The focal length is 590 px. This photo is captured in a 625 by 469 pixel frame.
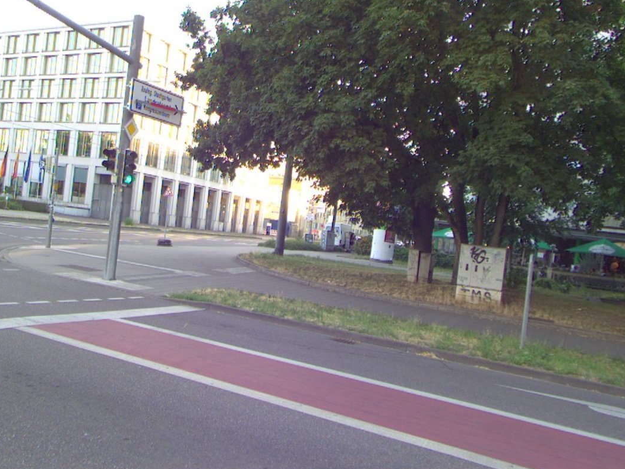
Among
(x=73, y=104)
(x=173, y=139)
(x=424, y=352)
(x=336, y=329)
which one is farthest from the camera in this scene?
(x=173, y=139)

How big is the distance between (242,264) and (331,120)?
9.76 metres

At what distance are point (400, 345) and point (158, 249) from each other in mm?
18363

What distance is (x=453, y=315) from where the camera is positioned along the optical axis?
15514 mm

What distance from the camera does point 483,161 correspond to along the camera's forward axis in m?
13.5

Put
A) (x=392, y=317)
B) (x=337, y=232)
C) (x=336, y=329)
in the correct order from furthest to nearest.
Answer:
(x=337, y=232)
(x=392, y=317)
(x=336, y=329)

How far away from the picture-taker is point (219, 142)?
18348 millimetres

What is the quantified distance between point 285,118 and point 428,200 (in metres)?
6.00

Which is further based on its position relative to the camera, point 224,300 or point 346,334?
point 224,300

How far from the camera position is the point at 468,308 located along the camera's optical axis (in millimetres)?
16113

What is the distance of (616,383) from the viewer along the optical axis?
373 inches

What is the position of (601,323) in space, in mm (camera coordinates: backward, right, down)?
(-15636, 6888, 2086)

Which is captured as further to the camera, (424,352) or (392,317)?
(392,317)

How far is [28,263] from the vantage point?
15375 mm

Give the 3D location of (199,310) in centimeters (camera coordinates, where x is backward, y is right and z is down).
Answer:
(-1146, -225, 145)

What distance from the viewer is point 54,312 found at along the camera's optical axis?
8.68 metres

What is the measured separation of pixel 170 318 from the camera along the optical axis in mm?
10024

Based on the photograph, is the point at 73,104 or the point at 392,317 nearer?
the point at 392,317

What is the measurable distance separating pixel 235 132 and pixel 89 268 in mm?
5969

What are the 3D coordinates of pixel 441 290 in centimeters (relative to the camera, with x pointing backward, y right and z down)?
(-1809, 369, 158)

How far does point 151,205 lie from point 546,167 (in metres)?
64.2

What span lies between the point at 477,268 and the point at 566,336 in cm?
306

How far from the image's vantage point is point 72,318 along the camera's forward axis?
8377 millimetres
